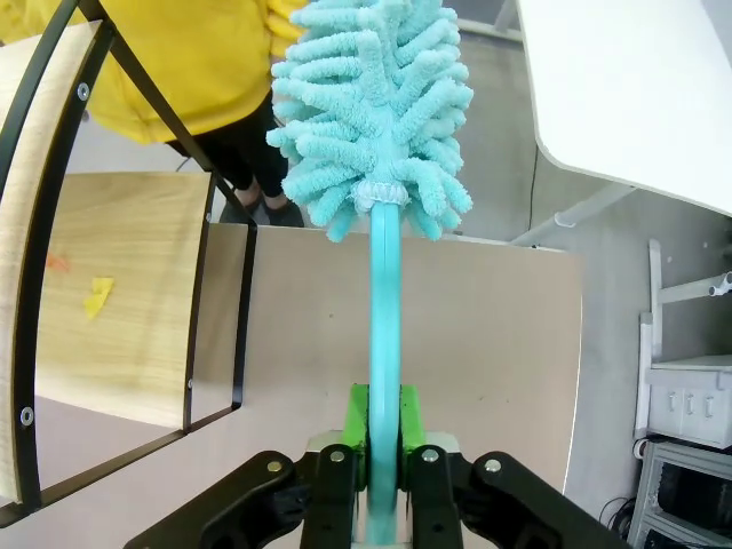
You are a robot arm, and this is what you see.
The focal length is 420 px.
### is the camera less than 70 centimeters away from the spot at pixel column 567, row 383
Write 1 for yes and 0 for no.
1

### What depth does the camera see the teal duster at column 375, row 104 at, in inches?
4.8 inches.

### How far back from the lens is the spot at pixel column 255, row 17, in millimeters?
397 millimeters.

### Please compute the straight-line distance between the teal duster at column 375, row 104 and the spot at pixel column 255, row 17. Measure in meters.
0.392 meters.

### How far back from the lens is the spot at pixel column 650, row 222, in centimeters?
122.7 centimeters.

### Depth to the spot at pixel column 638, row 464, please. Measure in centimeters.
111.9 centimeters.

